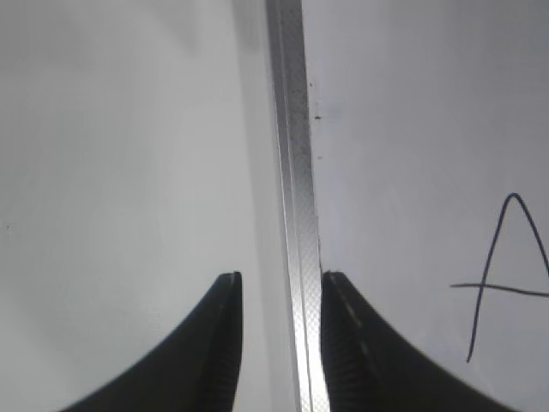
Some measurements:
[request] Compute the depth of point (x=57, y=195) in camera coordinates. Give it in cm. Format: JSON
[reply] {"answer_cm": 22.0}
[request] How far away from the viewer does point (x=314, y=87) sit? Give it in cm. Format: JSON
[reply] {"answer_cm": 20.5}
[request] is point (x=264, y=293) further away than 39 centimeters from cam
Format: JSON
[reply] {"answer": false}
[request] Find the distance between point (x=57, y=195) and point (x=29, y=153). Give it in cm. Format: JSON
[reply] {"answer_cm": 2.5}
[request] Estimate how far from the lens point (x=69, y=126) is. Give it in cm. Format: JSON
[reply] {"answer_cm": 21.2}
